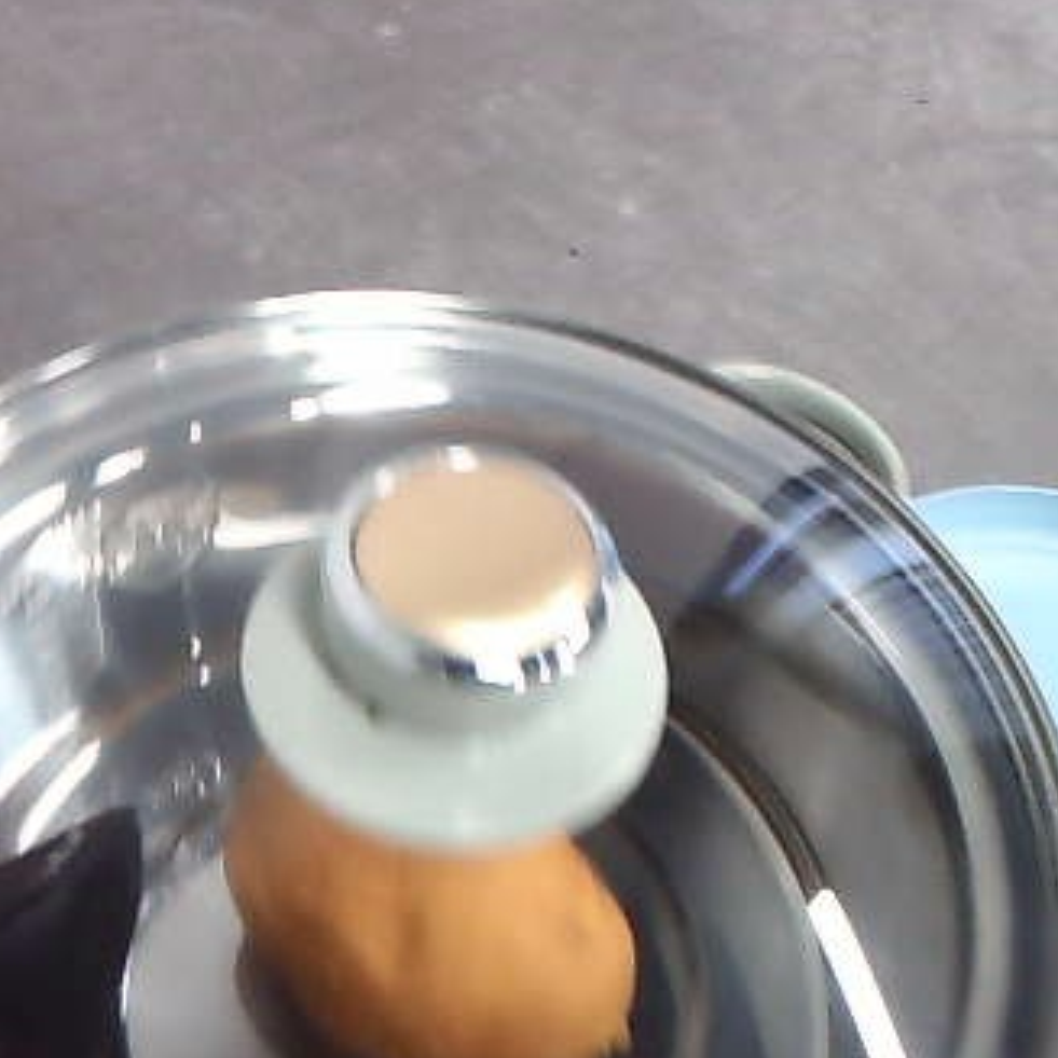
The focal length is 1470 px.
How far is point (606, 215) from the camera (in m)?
0.61
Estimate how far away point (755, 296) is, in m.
0.60
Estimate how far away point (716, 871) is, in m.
0.37
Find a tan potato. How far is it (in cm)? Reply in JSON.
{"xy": [470, 972], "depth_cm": 28.5}
